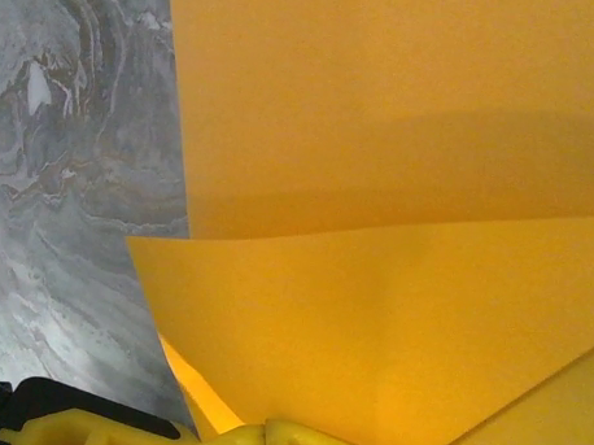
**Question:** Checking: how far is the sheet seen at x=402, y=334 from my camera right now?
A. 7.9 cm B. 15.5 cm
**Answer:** A.

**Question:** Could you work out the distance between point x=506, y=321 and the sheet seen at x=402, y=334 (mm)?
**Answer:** 16 mm.

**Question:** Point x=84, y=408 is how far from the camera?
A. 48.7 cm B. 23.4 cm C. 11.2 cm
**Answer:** C.

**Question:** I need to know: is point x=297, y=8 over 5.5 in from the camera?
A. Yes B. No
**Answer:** B.

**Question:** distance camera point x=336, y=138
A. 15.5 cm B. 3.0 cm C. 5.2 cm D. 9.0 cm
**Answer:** D.

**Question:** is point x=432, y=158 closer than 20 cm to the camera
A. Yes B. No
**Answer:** A.

